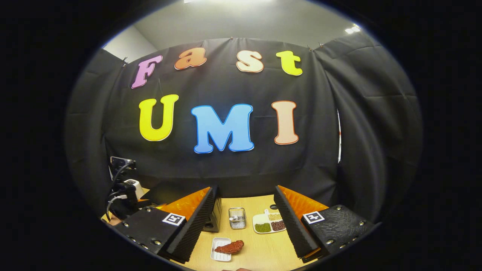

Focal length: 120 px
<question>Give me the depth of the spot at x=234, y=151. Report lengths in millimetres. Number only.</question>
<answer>634</answer>
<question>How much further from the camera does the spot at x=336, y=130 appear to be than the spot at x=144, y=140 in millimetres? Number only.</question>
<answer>86</answer>
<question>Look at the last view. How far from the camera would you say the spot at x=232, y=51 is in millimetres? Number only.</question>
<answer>584</answer>
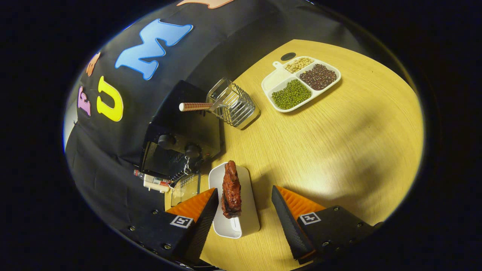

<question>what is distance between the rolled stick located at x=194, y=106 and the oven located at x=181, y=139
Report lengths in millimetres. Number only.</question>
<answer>95</answer>
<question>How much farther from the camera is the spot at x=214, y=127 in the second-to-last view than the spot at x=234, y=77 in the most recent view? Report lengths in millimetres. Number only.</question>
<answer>186</answer>
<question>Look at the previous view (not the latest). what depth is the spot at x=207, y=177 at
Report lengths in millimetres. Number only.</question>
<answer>631</answer>
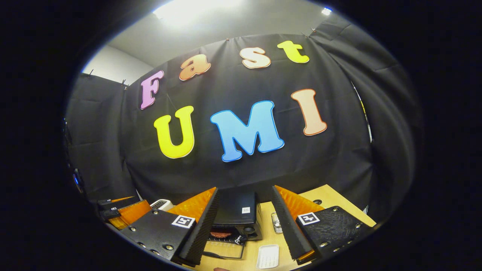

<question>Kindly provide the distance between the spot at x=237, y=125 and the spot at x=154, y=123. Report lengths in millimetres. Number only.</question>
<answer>531</answer>
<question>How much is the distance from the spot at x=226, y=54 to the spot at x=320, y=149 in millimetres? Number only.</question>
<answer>844</answer>
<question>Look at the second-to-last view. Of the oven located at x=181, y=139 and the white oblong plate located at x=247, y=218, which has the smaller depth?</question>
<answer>white oblong plate</answer>
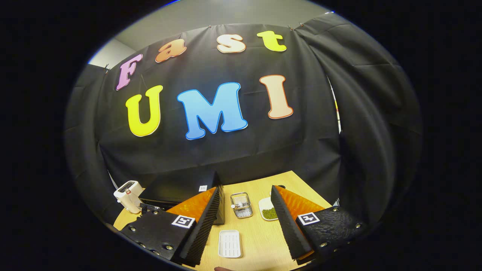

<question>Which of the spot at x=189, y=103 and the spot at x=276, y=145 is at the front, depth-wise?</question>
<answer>spot at x=189, y=103</answer>
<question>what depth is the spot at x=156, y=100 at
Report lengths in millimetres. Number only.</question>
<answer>501</answer>
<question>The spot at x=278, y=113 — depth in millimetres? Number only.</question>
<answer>614</answer>
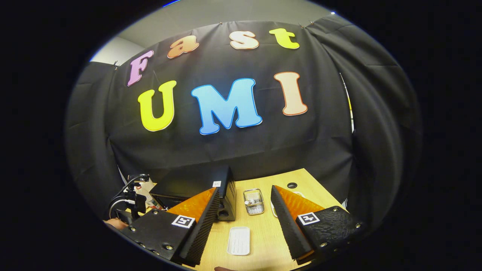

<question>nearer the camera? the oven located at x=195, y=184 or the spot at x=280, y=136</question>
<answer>oven located at x=195, y=184</answer>
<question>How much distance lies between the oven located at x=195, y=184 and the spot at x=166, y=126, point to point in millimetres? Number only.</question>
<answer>399</answer>
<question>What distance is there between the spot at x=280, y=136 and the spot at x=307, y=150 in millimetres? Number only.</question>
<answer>212</answer>
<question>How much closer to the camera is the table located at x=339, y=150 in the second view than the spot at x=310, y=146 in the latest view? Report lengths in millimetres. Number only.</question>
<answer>516</answer>
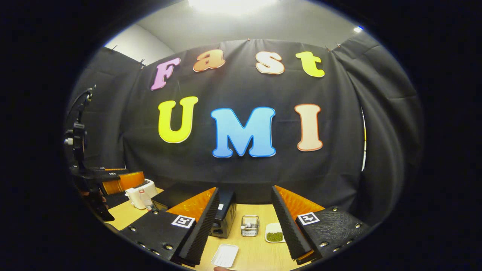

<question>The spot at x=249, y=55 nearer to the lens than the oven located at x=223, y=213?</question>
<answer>Nope.</answer>
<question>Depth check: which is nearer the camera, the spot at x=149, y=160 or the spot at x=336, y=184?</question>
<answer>spot at x=336, y=184</answer>
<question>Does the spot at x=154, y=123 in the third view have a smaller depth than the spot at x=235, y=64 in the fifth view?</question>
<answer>Nope.</answer>
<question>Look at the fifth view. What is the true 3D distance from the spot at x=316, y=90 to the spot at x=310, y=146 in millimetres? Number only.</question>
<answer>386</answer>
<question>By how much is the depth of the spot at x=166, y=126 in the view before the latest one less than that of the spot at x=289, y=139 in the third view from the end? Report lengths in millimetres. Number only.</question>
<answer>85</answer>
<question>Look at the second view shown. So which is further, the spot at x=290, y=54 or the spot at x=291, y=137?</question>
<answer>spot at x=290, y=54</answer>
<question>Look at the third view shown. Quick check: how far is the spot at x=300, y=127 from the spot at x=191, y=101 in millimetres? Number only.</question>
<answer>607</answer>
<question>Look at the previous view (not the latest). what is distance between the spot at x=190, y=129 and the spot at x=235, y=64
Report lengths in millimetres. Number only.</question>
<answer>455</answer>
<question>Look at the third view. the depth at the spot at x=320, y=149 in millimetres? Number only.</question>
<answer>556</answer>
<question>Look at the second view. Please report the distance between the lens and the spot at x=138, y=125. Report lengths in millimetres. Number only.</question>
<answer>493</answer>
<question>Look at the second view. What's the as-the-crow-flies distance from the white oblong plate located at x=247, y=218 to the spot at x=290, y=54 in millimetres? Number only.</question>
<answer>453</answer>
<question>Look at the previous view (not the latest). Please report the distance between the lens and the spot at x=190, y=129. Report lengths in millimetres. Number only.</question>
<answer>585</answer>
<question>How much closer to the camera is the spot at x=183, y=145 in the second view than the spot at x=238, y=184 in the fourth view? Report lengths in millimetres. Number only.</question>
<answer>401</answer>
